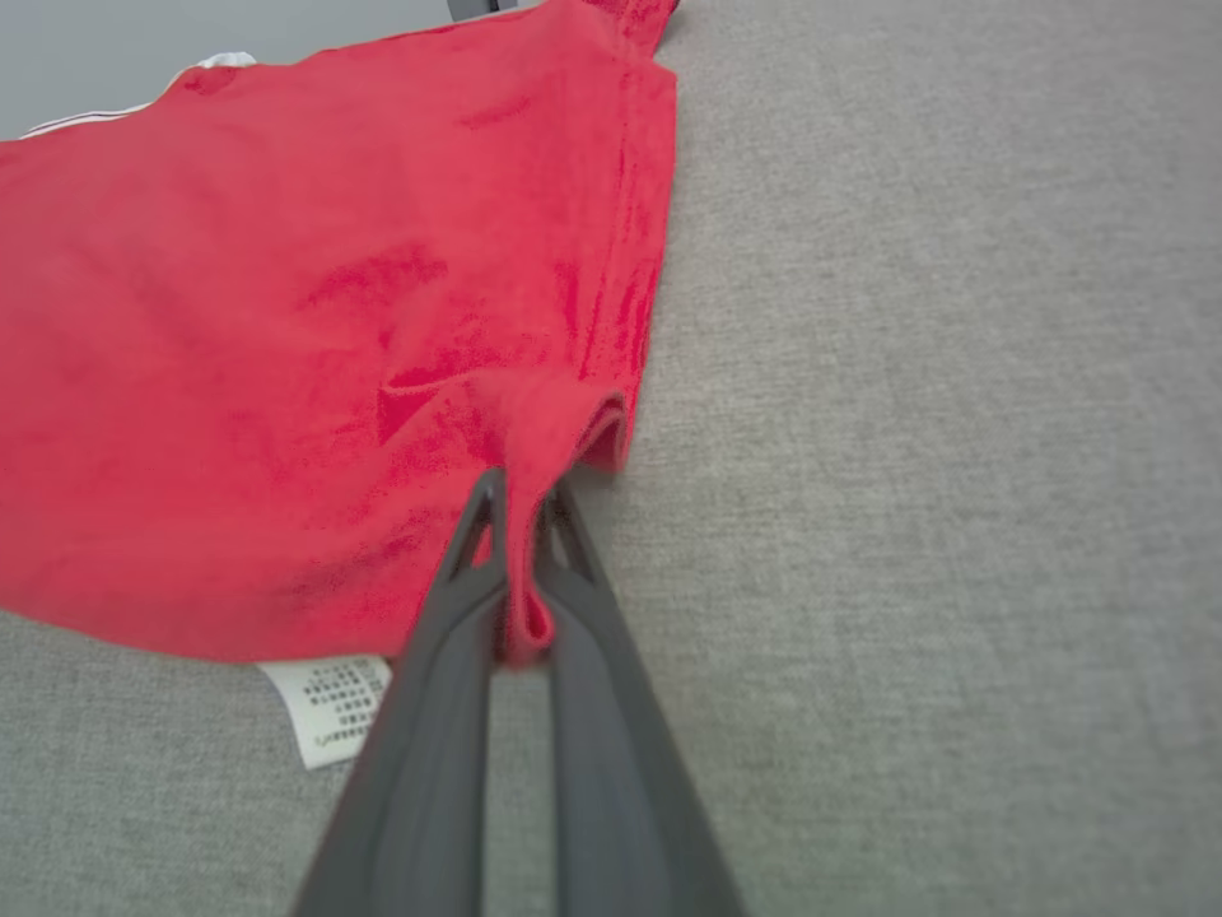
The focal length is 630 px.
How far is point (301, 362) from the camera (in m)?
0.182
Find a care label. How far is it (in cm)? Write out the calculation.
Position in the image: (330, 689)
Edges: (323, 659), (332, 762)
Size in the image = √((332 - 323)² + (762 - 659)²) = 103 px
Real size ≈ 2.1 cm
Distance = focal length · real size / size in the image = 630 · 2.1 / 103 = 12.8 cm
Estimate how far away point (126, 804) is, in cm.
13.6
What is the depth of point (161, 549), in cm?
15.8
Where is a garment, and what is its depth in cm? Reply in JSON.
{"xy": [256, 303], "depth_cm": 20.1}
